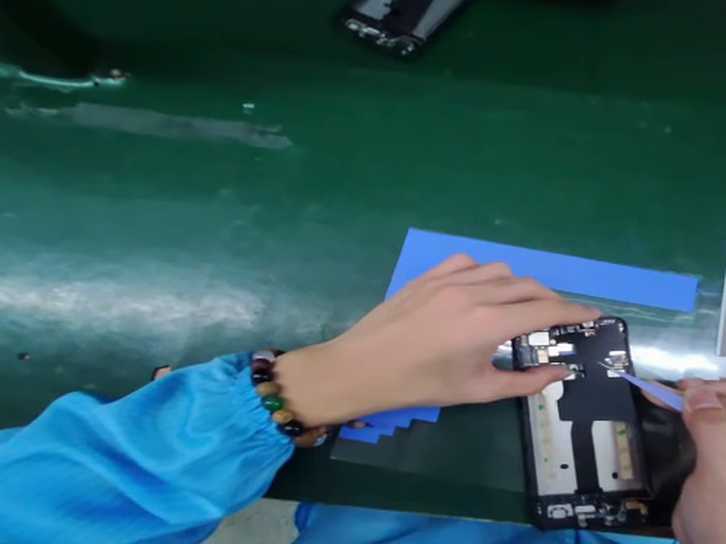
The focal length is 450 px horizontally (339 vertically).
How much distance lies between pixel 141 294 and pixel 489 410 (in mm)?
249

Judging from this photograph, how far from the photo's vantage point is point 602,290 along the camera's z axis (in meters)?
0.273

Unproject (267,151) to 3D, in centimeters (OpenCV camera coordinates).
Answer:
(-6.1, -10.9, 35.4)

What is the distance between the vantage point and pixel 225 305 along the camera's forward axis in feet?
1.050

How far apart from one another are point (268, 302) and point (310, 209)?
0.089 metres

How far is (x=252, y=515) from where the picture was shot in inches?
38.52

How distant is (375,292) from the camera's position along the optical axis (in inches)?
12.00

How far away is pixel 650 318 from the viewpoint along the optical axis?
0.262 m

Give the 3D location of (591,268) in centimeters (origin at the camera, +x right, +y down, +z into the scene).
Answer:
(15.4, -0.4, 28.3)

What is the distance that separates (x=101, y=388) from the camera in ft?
1.047

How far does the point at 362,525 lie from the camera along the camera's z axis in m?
0.367

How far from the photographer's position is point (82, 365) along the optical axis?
1.071 feet

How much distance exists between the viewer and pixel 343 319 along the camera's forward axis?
0.999ft

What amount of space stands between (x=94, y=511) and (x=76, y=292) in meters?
0.187

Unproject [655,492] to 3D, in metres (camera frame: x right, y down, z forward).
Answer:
(0.174, 0.177, 0.222)

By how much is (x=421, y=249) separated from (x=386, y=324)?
98mm
